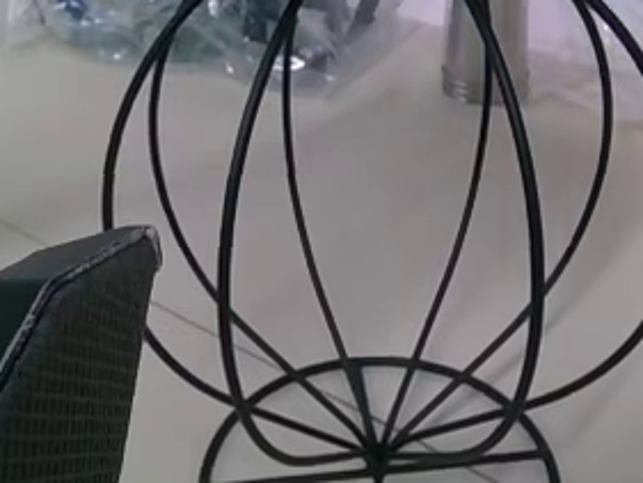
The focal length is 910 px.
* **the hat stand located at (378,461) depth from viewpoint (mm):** 333
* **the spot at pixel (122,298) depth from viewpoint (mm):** 92
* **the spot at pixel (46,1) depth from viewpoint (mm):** 675
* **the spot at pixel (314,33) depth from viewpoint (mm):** 628
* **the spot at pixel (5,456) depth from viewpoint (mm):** 66
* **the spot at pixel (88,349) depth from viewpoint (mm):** 82
